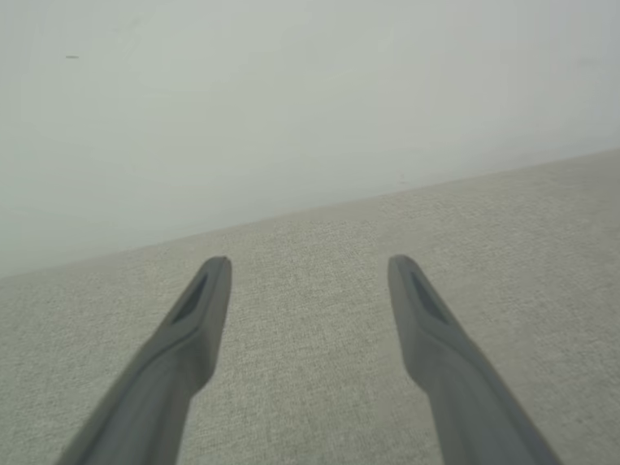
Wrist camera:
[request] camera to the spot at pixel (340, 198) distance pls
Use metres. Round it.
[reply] Estimated at 0.56 m.
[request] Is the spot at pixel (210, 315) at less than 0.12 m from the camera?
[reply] yes
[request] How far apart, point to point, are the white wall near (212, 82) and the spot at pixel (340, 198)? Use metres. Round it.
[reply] About 0.22 m.
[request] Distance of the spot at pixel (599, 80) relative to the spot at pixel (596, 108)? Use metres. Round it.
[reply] Straight line: 0.04 m.
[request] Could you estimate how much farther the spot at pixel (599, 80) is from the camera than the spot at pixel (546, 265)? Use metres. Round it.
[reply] Depth difference is 0.31 m.
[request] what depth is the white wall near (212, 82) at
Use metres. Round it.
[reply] I'd estimate 0.47 m.
